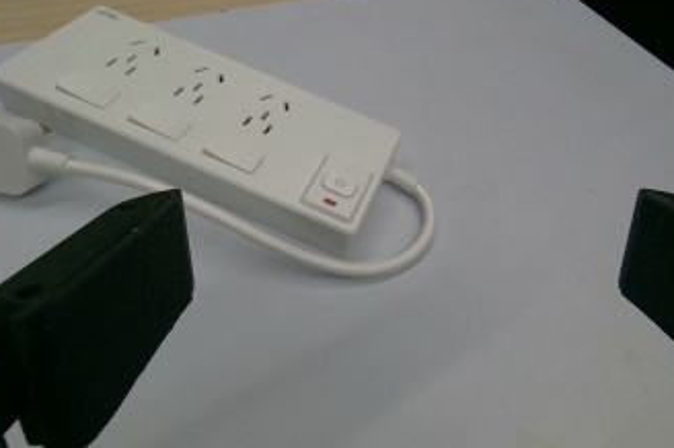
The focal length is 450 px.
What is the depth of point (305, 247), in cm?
24.0
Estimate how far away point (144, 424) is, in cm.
17.5
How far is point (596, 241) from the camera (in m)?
0.292
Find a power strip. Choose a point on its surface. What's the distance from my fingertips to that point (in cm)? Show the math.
Where the fingertips would meet: pixel (416, 209), depth ≈ 11.2 cm
Power strip: pixel (208, 124), depth ≈ 24.6 cm
Forward = object depth − fingertip depth = 24.6 − 11.2 = 13.4 cm
Right of the fingertips ≈ -10.3 cm
Down from the fingertips ≈ -4.5 cm
Total distance = √(forward² + right² + down²) = √(13.4² + (-10.3)² + (-4.5)²) = 17.5 cm
